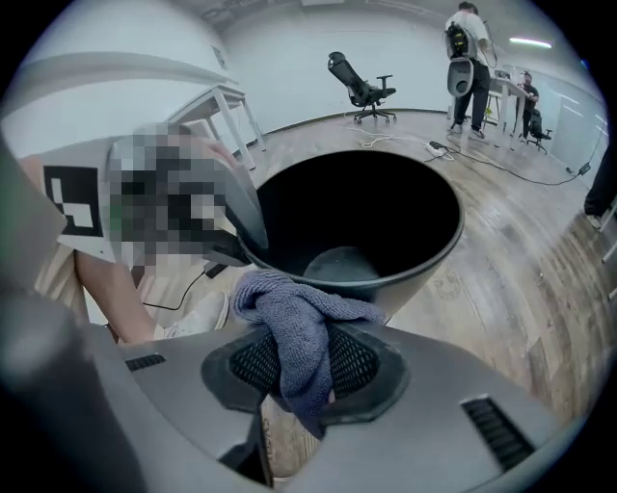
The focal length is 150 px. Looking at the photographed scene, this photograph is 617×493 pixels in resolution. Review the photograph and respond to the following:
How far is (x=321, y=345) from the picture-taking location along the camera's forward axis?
3.19 inches

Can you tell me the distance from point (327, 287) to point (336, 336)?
0.103 ft

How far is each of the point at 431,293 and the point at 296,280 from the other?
32.5 centimetres

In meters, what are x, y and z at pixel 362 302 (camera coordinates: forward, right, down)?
(0.096, 0.039, 0.042)

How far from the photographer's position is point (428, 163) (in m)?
0.591

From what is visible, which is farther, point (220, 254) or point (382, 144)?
point (382, 144)

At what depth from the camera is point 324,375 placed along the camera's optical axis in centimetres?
8.0

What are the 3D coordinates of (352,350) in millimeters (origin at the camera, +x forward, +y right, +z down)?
(65, 24, 56)

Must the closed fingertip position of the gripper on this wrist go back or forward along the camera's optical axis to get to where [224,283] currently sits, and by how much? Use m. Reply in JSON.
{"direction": "forward", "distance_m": 0.313}

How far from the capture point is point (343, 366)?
0.230 ft

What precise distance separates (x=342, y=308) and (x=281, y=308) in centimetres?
3.8

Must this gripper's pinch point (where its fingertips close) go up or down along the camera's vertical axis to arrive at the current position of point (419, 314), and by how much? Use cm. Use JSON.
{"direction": "down", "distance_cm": 8.8}

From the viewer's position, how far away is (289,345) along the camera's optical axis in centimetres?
7.2

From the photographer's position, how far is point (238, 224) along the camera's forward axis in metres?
0.114

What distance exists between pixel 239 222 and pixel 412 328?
13.12 inches

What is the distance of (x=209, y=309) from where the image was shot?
0.315 metres

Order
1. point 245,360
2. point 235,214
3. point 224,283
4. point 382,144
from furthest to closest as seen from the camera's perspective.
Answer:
point 382,144
point 224,283
point 235,214
point 245,360

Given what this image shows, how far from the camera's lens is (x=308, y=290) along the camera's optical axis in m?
0.084

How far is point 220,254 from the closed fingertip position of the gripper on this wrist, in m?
0.088

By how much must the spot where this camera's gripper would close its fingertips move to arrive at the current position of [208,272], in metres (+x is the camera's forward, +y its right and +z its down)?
(0.322, -0.323, 0.039)

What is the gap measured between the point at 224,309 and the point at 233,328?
0.338 metres

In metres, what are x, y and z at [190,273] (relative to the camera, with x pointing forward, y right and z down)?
(0.491, -0.473, 0.119)

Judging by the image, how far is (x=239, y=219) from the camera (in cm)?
10.9

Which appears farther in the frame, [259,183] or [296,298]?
[259,183]

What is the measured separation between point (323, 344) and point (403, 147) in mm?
1195

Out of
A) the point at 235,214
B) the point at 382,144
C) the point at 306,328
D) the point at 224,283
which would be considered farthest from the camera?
the point at 382,144

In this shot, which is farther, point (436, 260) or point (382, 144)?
point (382, 144)
